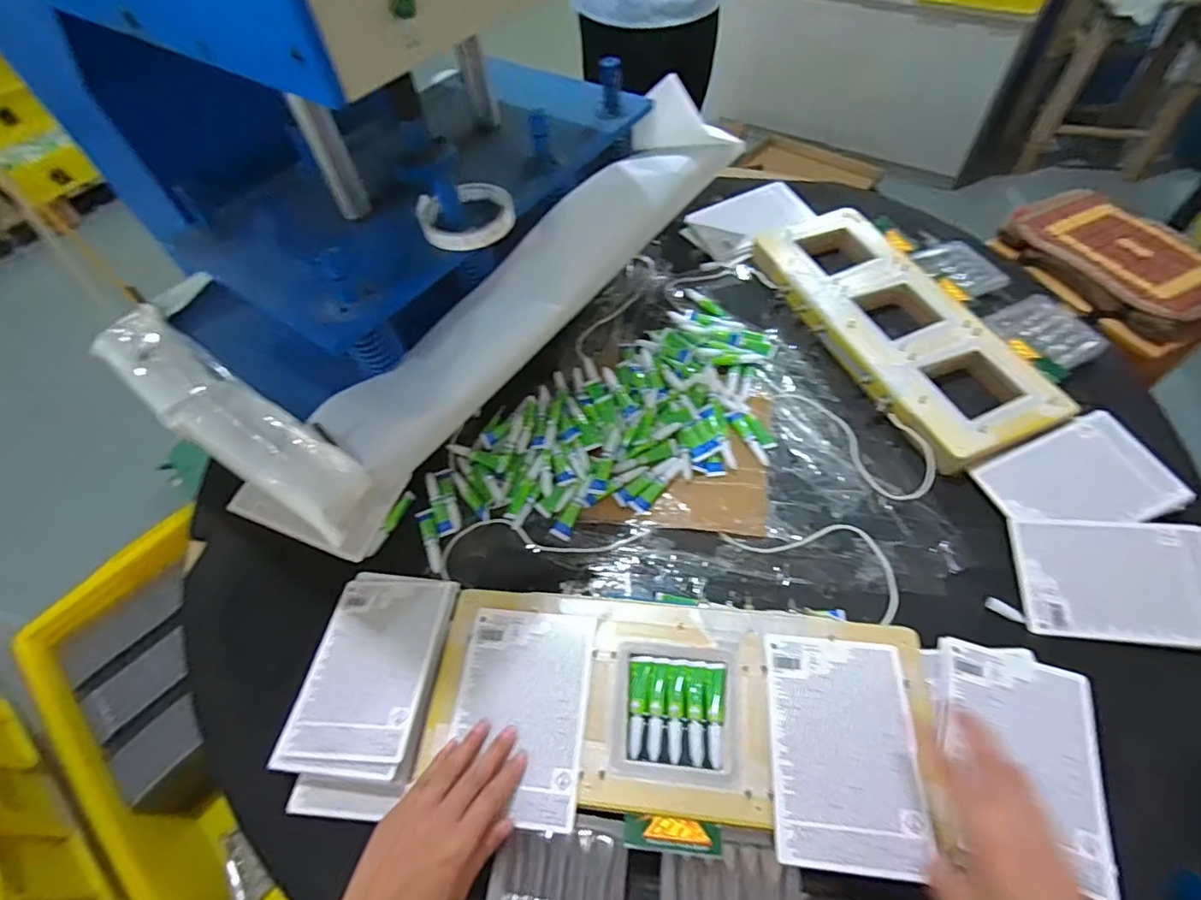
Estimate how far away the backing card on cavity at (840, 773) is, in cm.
45.7
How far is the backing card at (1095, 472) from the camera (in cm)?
58.9
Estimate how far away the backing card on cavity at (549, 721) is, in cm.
48.8
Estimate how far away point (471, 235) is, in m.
0.54
